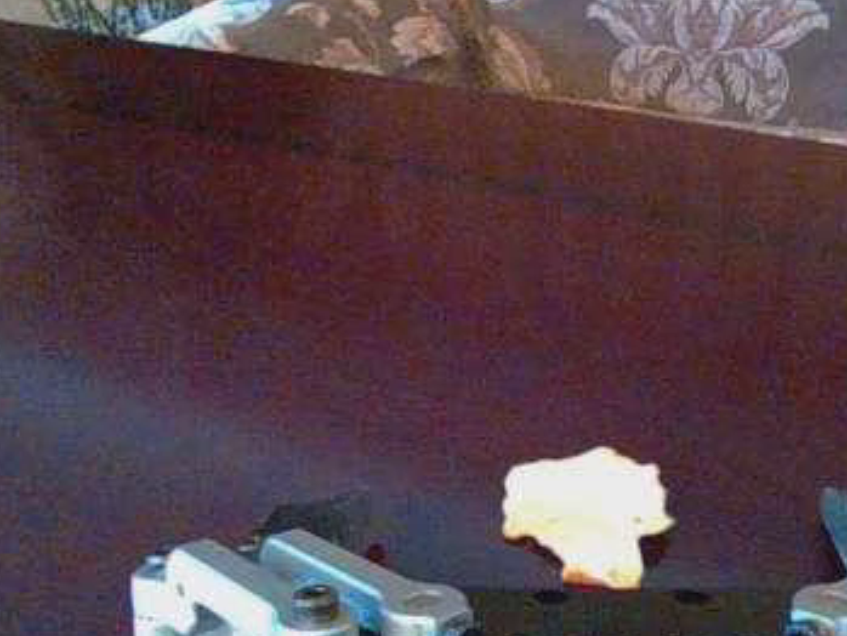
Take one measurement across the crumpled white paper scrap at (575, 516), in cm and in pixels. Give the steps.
Physical span: about 3.8 cm
Opposite edges: (504, 512), (673, 522)
Span in pixels = sqrt((673 - 504)^2 + (522 - 512)^2) = 169 px
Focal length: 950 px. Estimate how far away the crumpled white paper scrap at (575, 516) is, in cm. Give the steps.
Depth = focal length * physical span / span in pixels = 950 * 3.8 / 169 = 21.4 cm
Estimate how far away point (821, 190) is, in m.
0.330
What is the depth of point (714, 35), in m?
1.270
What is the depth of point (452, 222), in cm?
32.2
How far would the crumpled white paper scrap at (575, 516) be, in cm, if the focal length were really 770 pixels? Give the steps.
Depth = focal length * physical span / span in pixels = 770 * 3.8 / 169 = 17.3 cm
